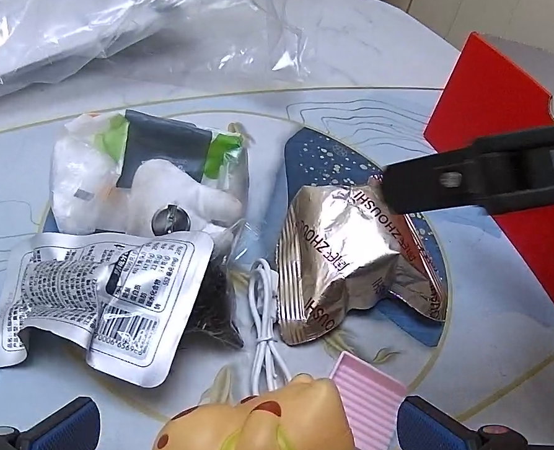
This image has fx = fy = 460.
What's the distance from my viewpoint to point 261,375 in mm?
209 mm
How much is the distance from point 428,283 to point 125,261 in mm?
154 mm
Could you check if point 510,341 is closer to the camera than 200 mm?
no
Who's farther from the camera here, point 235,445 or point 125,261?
point 125,261
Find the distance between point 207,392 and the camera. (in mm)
197 mm
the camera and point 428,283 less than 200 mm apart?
no
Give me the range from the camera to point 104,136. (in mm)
227 mm
